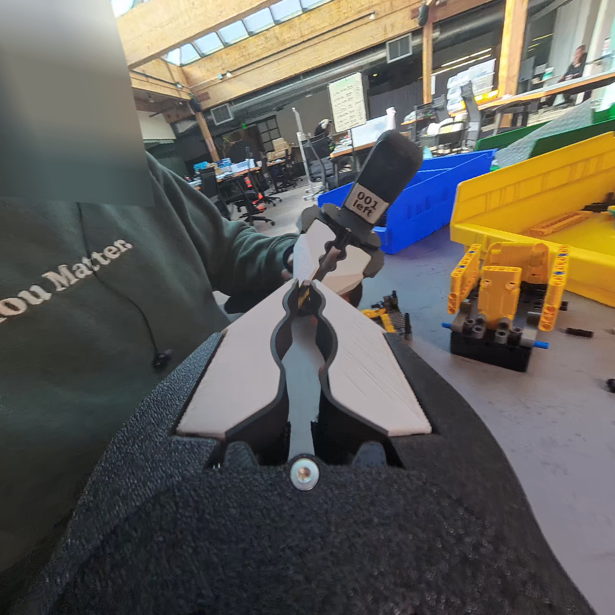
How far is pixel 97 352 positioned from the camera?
7.70 inches

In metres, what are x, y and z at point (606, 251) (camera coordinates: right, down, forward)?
(0.354, -0.066, 0.306)

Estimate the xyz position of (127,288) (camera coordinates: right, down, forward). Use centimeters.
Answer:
(-16.0, -1.7, 22.9)

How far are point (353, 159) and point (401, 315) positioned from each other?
94.98 inches

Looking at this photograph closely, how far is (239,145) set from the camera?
494.6 cm

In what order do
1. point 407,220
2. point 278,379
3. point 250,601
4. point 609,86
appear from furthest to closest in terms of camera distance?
point 609,86 → point 407,220 → point 278,379 → point 250,601

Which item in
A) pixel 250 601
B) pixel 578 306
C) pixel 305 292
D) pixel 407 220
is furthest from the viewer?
pixel 407 220

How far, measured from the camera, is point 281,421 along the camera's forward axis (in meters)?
0.074

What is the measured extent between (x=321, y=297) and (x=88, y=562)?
99mm

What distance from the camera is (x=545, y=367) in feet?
0.683

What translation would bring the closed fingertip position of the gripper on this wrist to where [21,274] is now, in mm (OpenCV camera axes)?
(-188, -7, 17)

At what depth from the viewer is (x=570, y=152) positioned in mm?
366

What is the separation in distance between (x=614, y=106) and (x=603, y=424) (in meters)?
0.807

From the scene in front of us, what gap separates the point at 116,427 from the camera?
0.608 feet

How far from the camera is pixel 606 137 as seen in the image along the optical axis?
36.8 centimetres

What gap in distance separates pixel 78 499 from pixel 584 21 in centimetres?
818.3

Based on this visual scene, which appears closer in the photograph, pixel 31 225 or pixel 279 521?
pixel 279 521

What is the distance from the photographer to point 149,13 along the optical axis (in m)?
3.747

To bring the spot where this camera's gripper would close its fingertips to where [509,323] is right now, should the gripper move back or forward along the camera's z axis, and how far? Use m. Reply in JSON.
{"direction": "forward", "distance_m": 0.053}

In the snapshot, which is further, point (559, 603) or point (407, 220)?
point (407, 220)

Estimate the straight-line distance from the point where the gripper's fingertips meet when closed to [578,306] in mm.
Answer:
283

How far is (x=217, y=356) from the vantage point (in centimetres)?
8.5

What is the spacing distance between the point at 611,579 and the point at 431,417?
149mm

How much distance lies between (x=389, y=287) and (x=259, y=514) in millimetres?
353

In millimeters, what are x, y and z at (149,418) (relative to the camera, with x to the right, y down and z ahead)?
(-40, 28, 66)

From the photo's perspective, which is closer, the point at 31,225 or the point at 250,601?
the point at 250,601

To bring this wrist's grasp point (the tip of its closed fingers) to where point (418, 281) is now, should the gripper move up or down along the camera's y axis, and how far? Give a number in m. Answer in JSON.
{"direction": "up", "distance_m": 0.023}
